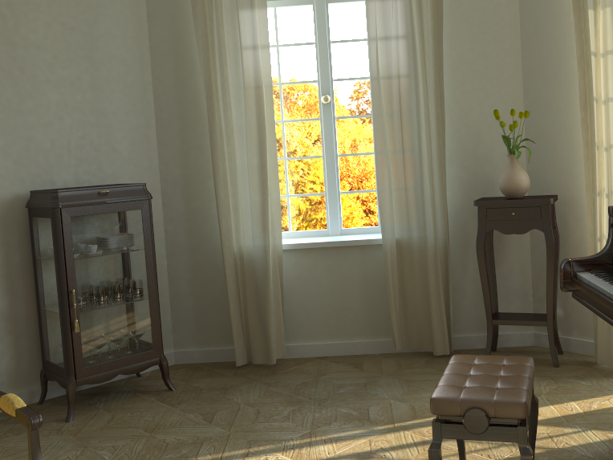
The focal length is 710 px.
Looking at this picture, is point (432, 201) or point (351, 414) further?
point (432, 201)

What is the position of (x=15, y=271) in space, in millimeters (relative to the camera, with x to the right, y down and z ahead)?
(-1865, 265, 4699)

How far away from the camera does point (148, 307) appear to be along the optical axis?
4.70 meters

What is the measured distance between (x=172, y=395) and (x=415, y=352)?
1.75 m

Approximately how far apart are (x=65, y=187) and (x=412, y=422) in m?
2.75

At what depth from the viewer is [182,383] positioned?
4.96 meters

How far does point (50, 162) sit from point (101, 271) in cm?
89

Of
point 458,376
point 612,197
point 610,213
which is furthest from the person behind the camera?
point 612,197

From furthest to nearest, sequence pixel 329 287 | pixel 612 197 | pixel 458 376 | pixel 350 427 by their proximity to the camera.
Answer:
pixel 329 287
pixel 612 197
pixel 350 427
pixel 458 376

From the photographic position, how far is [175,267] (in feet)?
17.7

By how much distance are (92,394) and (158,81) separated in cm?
224

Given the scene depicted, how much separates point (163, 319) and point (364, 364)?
1.54 meters

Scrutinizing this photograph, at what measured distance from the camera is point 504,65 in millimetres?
5002

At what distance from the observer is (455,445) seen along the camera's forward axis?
11.7 feet

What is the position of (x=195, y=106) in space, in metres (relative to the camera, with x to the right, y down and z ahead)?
(-0.81, -0.91, 5.24)

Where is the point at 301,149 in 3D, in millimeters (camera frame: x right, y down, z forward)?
(-39, -624, 5516)

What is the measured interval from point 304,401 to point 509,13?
9.93ft

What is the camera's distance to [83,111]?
4934mm

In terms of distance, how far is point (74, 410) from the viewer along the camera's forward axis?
14.5 ft

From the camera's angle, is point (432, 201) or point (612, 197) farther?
point (432, 201)

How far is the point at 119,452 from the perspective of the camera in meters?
3.86

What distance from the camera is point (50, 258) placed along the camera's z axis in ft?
14.5

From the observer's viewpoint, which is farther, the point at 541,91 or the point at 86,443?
the point at 541,91
